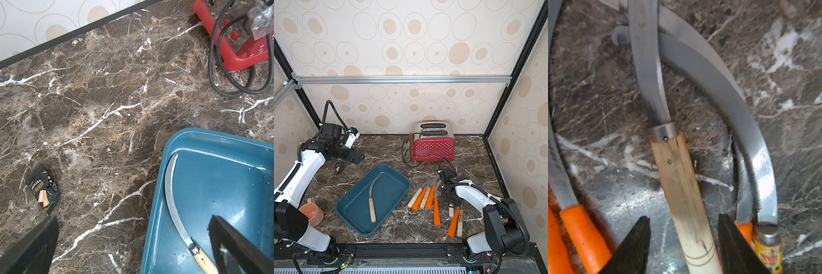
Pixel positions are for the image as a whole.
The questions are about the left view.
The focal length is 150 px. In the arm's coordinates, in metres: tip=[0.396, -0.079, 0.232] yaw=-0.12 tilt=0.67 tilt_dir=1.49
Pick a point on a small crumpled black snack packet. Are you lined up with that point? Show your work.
Small crumpled black snack packet: pixel (42, 189)
Where the gripper would land if lowered straight down: (137, 185)
Error right in the picture ≈ -0.183 m
Error up in the picture ≈ -0.006 m
Picture right, in the arm's axes = (cos(yaw), sin(yaw)) = (cos(-0.12), sin(-0.12)) = (0.993, -0.120)
Picture up, in the arm's axes = (-sin(yaw), cos(yaw)) = (0.120, 0.993)
Move = error right · picture right + error up · picture up = -0.183 · (0.993, -0.120) + (-0.006) · (0.120, 0.993) = (-0.182, 0.016) m
Goal = tip + move = (0.396, -0.079) + (-0.182, 0.016) = (0.214, -0.063) m
Length of the move = √((-0.182)² + 0.016²) = 0.183 m
Lined up (within 0.02 m)? 0.183 ≥ 0.02, so no
